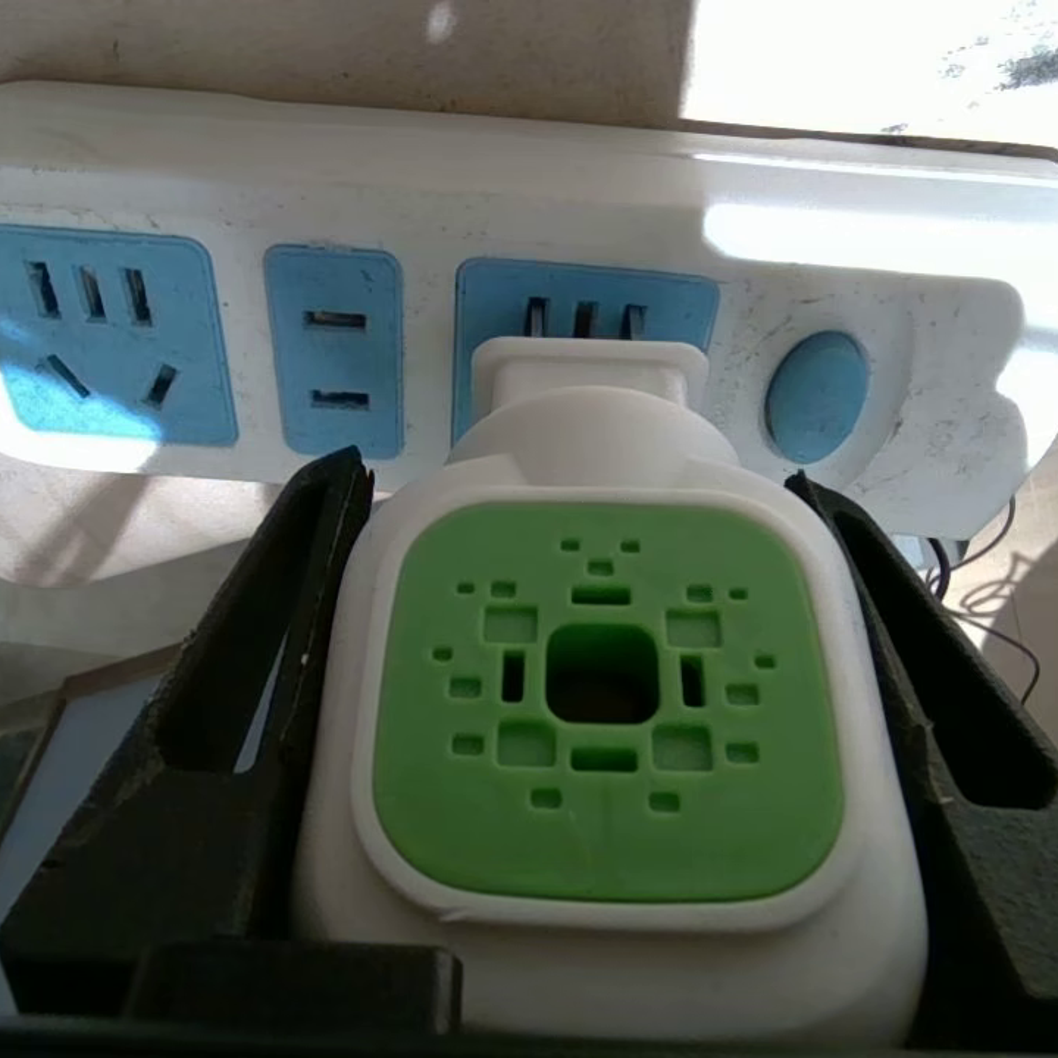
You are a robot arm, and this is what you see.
- If this image had been mistakenly mirrored left-to-right, on which side of the round button at column 813, row 401 would the power strip appear, left or right?
= right
- Asked to hand over the left-hand one of the two as seen in the picture, which would you give, the round button at column 813, row 401 or the power strip?
= the power strip
